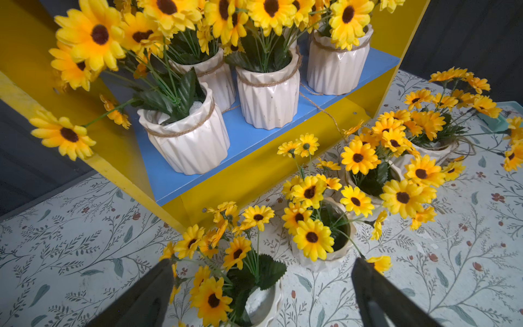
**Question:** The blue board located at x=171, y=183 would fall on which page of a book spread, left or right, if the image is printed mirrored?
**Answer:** right

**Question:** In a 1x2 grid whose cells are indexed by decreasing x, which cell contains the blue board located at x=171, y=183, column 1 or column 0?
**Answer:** column 1

